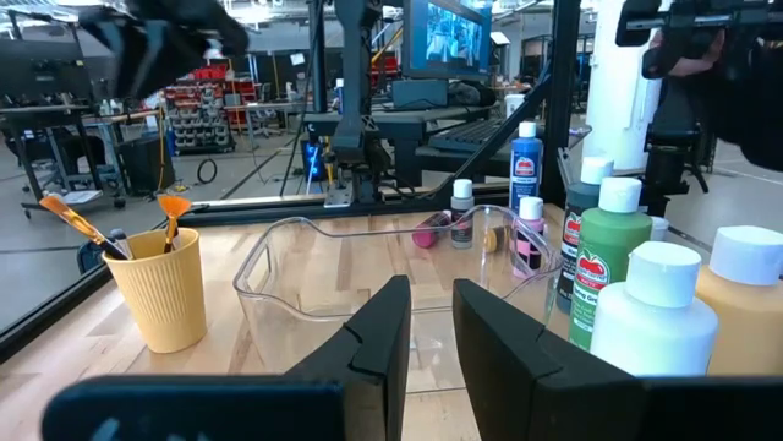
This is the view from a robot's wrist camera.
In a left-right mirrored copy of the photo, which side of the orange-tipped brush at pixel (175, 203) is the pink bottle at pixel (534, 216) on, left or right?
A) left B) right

A

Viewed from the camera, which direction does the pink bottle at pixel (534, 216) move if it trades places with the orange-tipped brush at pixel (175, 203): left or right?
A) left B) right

A

